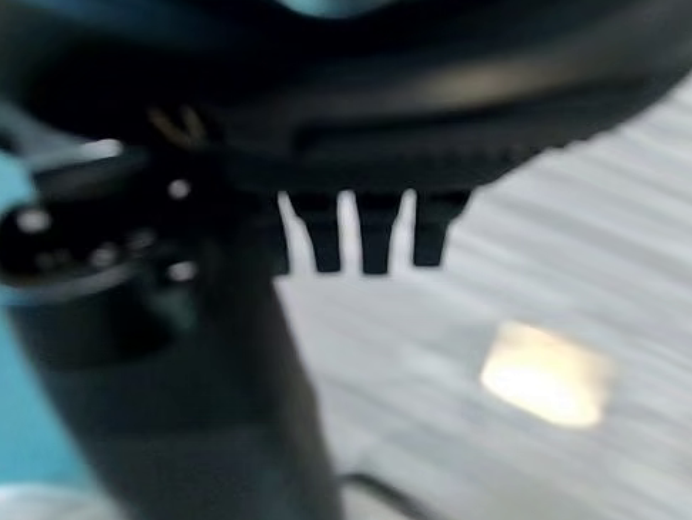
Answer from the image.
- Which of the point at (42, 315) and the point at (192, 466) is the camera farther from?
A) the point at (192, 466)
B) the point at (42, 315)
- A)
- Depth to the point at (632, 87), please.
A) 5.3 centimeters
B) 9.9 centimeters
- A)
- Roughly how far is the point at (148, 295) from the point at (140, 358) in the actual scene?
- 1.0 centimeters
